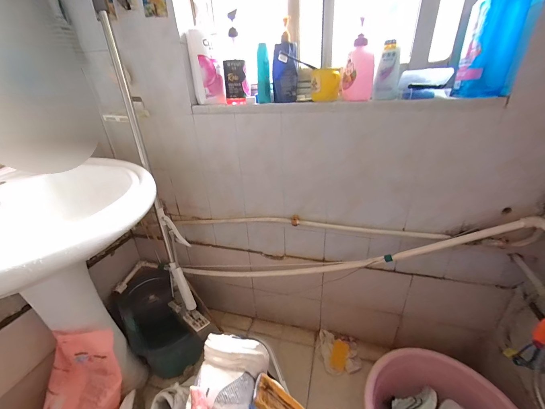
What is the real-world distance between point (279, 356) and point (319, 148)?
0.84 meters

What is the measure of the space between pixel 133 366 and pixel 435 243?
3.609 ft

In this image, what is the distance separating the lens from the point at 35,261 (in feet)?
1.28

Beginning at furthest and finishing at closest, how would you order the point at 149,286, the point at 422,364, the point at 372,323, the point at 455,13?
the point at 149,286, the point at 372,323, the point at 422,364, the point at 455,13

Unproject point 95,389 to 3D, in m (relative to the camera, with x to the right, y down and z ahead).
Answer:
(-0.560, 0.583, 0.756)

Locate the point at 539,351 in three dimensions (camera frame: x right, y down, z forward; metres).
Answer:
(0.630, 0.347, 0.566)

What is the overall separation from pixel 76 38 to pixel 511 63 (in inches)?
47.38

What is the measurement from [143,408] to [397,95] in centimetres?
128.2

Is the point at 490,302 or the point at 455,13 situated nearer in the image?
the point at 455,13

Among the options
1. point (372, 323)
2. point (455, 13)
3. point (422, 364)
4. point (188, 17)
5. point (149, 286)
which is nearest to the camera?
point (455, 13)

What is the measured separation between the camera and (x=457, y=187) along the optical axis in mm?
751

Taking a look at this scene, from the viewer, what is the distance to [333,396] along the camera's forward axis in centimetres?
84.4

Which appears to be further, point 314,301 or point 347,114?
point 314,301

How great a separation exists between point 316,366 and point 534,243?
2.643ft

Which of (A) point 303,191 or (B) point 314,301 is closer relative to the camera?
(A) point 303,191

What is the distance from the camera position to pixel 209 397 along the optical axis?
28.4 cm

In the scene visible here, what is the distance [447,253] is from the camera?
810 millimetres

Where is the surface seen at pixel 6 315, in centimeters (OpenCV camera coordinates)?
(-81.0, 33.9, 73.0)

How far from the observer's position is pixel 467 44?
57.6cm

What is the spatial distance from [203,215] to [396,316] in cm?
85.1

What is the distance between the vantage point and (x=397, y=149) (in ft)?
2.37

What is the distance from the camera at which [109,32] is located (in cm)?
67.6

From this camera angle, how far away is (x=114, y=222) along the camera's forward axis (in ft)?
1.81
